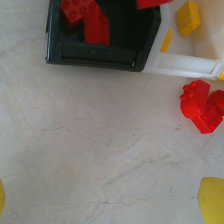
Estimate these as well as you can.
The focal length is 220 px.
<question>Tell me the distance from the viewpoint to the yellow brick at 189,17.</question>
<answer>330 millimetres</answer>
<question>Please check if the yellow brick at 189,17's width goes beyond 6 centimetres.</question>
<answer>no</answer>
